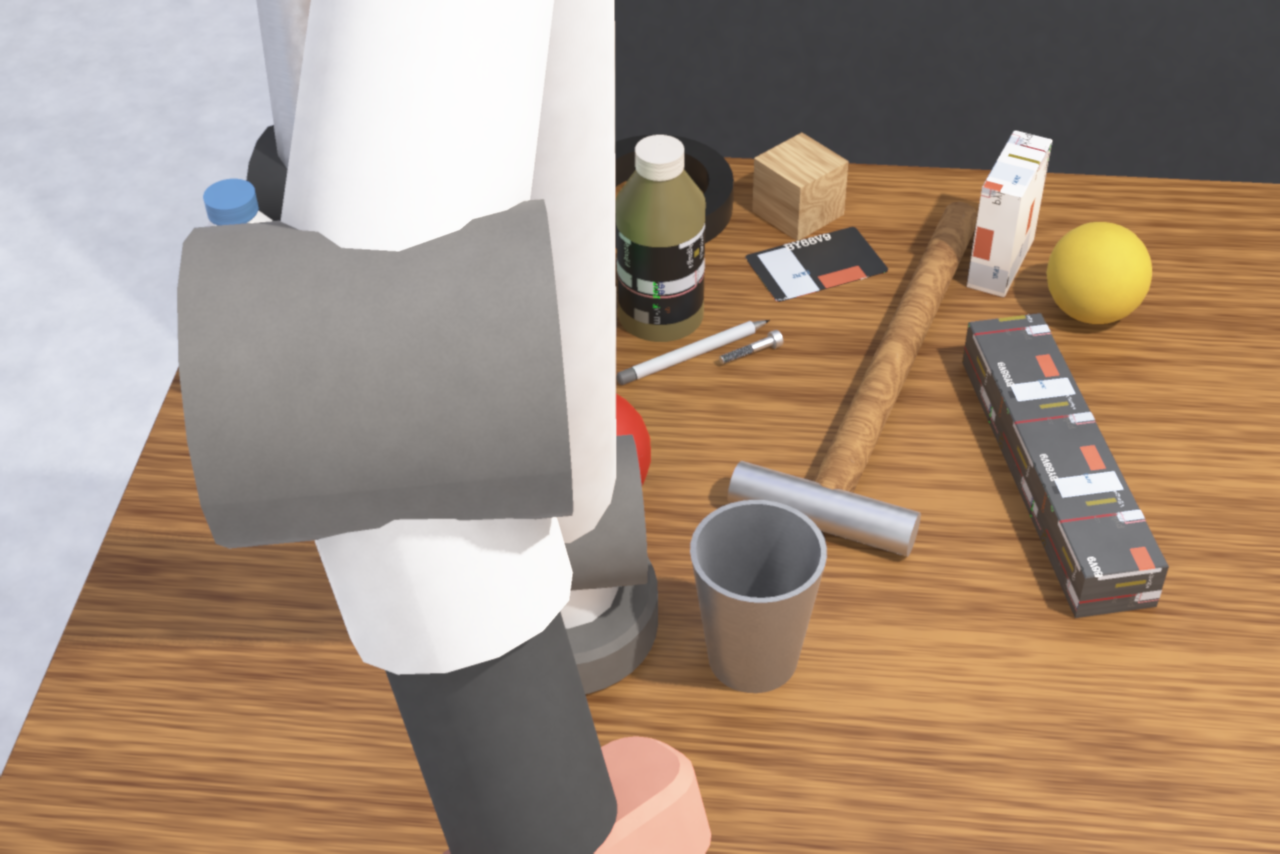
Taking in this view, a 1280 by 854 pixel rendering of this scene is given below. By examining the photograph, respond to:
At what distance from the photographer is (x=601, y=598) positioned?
91.7 cm

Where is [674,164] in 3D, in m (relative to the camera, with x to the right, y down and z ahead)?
(0.021, -0.161, 1.054)

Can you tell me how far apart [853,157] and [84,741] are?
97.6 cm

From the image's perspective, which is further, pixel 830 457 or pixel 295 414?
pixel 830 457

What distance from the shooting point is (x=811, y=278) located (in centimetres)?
117.7

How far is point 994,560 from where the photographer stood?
3.262 feet

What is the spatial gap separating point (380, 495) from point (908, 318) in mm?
749

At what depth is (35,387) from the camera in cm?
242.3

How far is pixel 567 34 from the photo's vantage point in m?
0.58

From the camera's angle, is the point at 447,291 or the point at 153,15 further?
the point at 153,15

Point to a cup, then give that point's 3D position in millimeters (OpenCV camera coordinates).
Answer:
(756, 568), at (63, 77, 935)

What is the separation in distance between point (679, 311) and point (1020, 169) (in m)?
0.24

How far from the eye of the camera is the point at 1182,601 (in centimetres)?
97.0

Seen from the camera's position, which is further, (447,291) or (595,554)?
(595,554)

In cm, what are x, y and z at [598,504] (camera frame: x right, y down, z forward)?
(-2.1, 3.8, 85.1)

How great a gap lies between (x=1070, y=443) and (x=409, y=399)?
0.69 metres

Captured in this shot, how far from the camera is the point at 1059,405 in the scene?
103.4cm

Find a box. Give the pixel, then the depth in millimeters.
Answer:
(1063, 468), 996 millimeters

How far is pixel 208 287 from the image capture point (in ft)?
1.29
